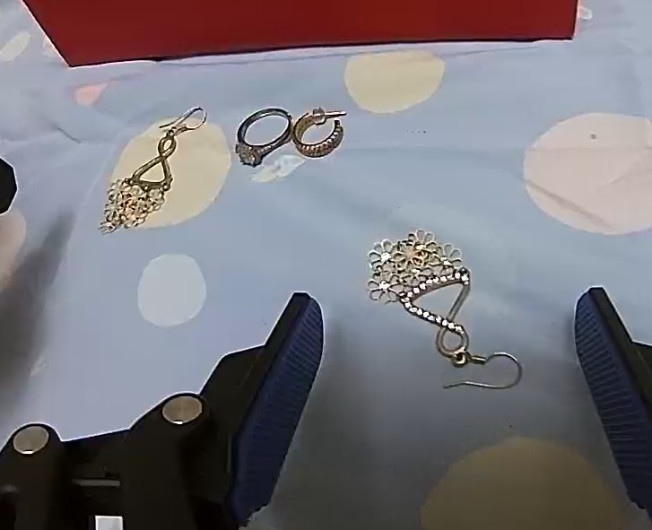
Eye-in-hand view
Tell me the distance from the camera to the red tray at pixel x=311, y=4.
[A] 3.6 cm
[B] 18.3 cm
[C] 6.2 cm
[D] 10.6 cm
B

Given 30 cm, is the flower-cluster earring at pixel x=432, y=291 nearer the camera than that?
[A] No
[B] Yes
B

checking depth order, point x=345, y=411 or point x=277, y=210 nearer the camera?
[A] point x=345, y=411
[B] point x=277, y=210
A

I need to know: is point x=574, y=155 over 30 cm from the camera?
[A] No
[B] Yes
A

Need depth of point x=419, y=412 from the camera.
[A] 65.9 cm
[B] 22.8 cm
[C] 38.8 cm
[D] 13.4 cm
D

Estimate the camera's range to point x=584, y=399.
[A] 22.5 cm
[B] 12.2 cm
B

